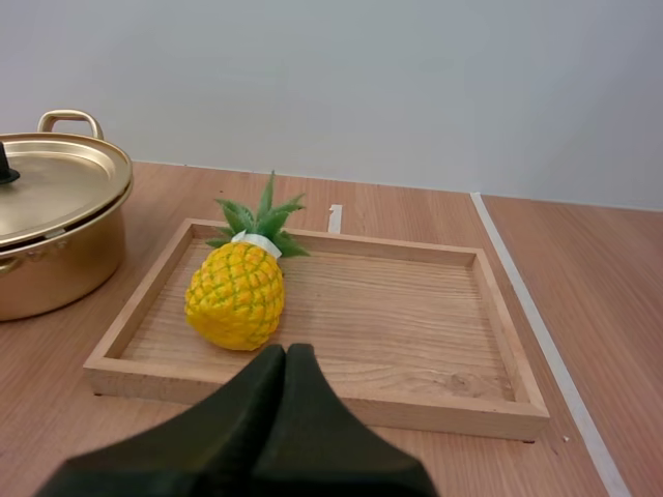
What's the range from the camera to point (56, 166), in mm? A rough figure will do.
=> 301 mm
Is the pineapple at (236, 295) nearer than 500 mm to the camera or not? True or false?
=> True
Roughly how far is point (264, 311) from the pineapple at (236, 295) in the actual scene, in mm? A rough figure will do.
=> 19 mm
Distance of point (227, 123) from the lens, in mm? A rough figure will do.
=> 454 mm
